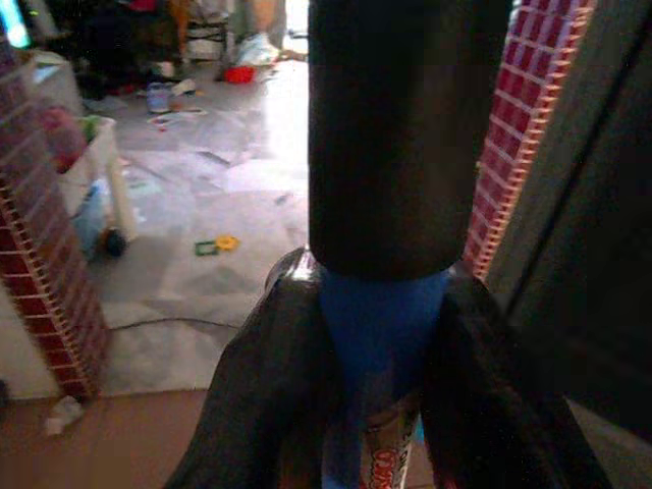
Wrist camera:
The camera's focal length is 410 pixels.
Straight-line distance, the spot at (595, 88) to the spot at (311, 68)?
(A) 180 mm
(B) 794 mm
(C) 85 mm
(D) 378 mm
B
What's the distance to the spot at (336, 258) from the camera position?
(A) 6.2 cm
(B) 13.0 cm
A
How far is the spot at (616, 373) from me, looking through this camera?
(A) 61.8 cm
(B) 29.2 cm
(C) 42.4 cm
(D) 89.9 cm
D
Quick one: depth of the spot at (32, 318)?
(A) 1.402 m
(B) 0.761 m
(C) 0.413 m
B
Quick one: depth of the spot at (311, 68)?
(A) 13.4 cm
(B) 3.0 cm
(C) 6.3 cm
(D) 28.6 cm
C
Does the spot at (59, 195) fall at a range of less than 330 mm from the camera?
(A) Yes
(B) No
B
